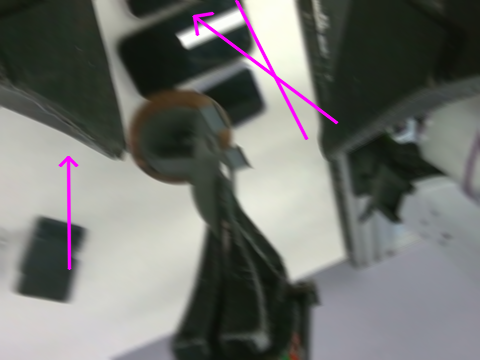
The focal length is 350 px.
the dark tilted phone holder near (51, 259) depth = 471 mm
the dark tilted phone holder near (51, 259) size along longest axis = 110 mm
